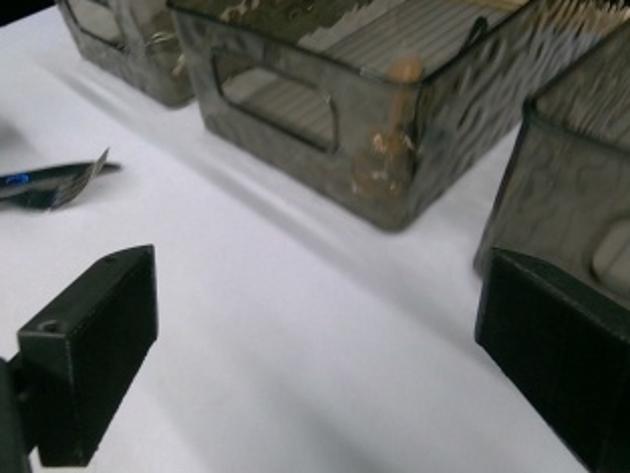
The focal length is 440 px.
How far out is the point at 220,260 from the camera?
0.662 ft

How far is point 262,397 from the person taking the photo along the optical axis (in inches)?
6.21

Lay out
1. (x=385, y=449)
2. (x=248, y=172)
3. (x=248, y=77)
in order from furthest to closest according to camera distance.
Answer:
(x=248, y=77) > (x=248, y=172) > (x=385, y=449)

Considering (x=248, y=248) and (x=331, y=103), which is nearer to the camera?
(x=331, y=103)

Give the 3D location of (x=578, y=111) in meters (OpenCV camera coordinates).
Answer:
(0.100, -0.048, 0.176)

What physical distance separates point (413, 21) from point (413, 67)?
0.349 ft

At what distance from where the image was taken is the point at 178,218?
8.74 inches

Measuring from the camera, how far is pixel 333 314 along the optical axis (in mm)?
179

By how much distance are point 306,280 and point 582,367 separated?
12.5 cm

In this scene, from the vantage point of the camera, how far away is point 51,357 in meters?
0.059

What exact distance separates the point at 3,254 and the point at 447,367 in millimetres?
221

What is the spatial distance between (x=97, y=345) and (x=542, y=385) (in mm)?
78

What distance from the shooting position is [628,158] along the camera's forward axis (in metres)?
0.117

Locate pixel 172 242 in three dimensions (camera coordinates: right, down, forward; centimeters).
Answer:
(-7.1, 0.3, 21.1)

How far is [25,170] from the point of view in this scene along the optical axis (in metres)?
0.262

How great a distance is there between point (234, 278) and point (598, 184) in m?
0.136

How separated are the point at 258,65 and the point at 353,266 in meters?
0.099

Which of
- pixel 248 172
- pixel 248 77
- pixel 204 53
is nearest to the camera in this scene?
pixel 204 53

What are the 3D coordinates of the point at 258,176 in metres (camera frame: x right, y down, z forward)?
(-0.031, -0.033, 0.239)

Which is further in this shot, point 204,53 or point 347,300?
point 204,53

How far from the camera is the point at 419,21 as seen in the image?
0.347 metres

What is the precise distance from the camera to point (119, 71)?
12.37 inches

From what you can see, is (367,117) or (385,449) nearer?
(385,449)
